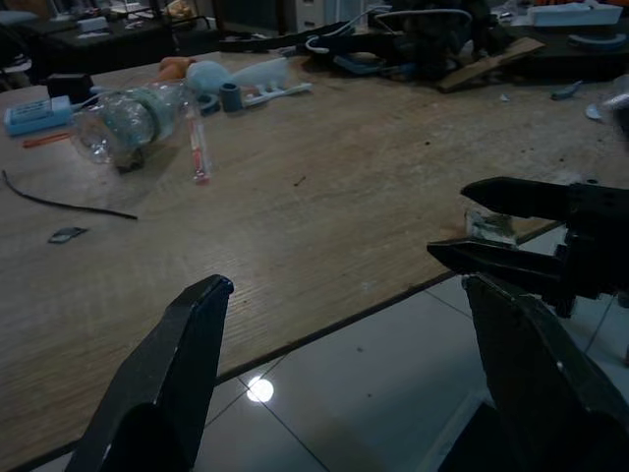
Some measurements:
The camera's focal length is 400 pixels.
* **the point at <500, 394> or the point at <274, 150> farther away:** The point at <274, 150>
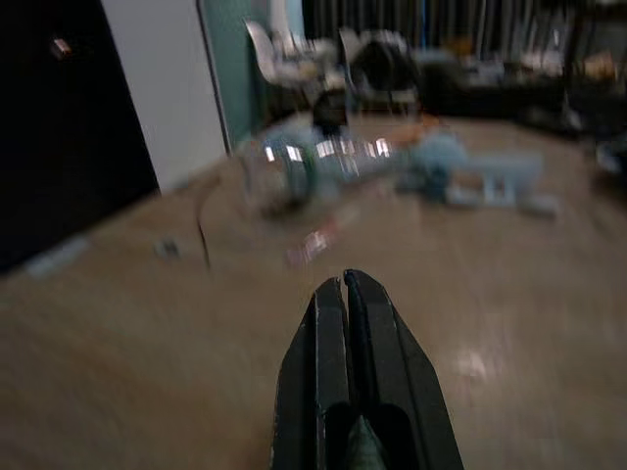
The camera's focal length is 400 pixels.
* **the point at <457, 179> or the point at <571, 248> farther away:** The point at <457, 179>
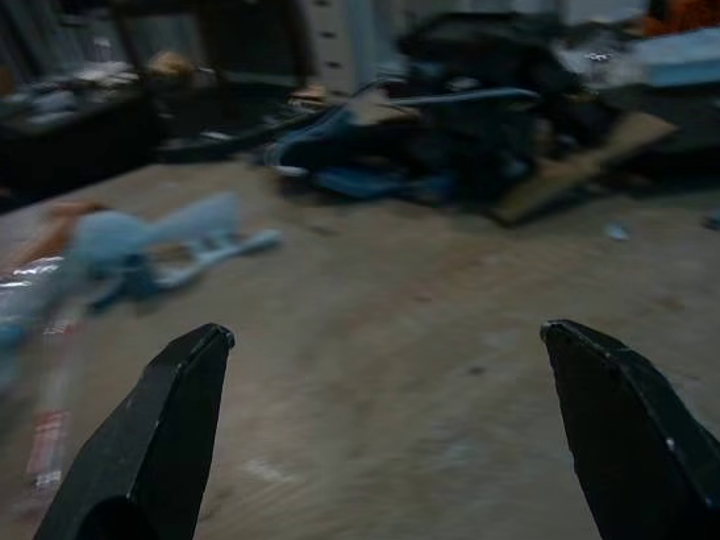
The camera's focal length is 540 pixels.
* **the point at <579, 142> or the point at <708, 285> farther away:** The point at <579, 142>
